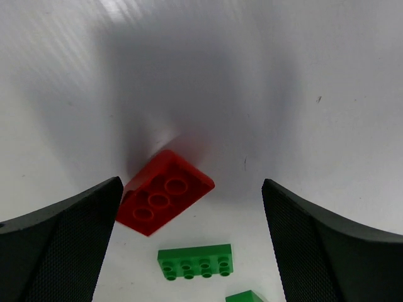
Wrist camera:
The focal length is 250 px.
* **sideways offset of the red brick at (165, 192) from fingertips:** left by 0.5 inches
* **fingertips → the green brick at (195, 261):** 3.6 inches
